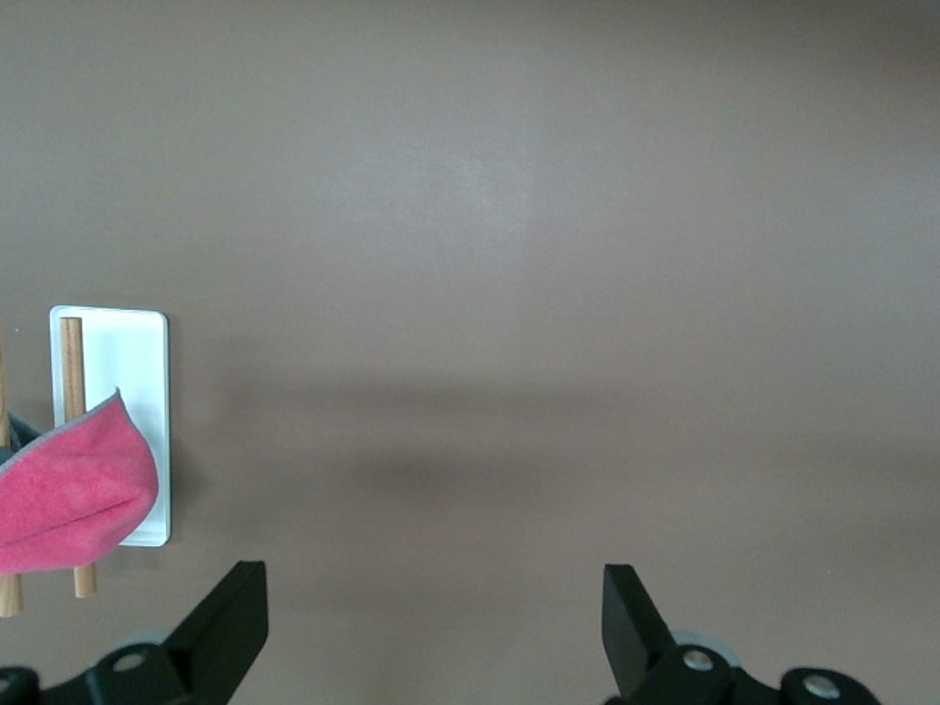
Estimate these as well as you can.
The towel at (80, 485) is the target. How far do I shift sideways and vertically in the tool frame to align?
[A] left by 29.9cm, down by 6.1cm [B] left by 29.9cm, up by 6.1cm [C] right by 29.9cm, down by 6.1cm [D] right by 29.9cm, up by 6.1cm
[A] left by 29.9cm, down by 6.1cm

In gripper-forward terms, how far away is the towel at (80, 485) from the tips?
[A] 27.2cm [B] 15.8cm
[A] 27.2cm

